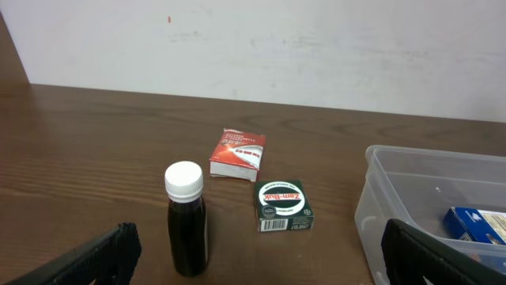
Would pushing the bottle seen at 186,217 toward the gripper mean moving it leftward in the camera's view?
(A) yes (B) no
(B)
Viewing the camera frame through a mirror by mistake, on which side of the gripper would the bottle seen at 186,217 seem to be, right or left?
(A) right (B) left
(A)
